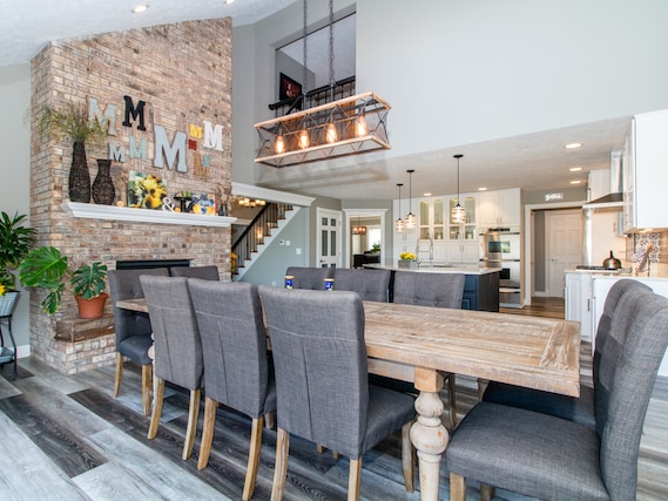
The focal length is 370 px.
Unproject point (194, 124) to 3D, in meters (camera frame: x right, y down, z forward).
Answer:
(-1.87, -1.68, 4.85)

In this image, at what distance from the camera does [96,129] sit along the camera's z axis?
3.71m

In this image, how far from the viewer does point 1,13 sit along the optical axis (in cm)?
284

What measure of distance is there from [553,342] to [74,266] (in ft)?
13.5

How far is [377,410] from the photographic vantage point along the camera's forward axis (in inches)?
59.4

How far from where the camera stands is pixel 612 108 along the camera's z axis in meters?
3.59

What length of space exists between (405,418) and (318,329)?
25.3 inches

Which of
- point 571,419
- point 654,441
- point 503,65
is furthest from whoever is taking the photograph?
point 503,65

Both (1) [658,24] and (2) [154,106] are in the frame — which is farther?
(2) [154,106]

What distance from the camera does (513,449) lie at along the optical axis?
1.21 m

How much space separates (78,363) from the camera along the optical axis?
10.9ft

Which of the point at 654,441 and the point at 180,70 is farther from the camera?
the point at 180,70

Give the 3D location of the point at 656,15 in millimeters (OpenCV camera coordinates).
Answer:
(2905, -2117, 3432)

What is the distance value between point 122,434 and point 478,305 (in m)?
3.90

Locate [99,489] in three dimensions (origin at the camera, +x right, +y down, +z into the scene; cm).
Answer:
(-109, 111, 167)

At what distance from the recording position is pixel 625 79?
11.7 feet

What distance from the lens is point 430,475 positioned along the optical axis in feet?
4.44

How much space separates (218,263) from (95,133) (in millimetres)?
2143

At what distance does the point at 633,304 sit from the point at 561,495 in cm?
65

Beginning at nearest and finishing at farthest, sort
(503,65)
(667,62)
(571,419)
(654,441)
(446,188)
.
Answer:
1. (571,419)
2. (654,441)
3. (667,62)
4. (503,65)
5. (446,188)

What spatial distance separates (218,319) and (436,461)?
1.05 m

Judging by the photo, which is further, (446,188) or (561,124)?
(446,188)

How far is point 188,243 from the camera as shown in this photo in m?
4.72
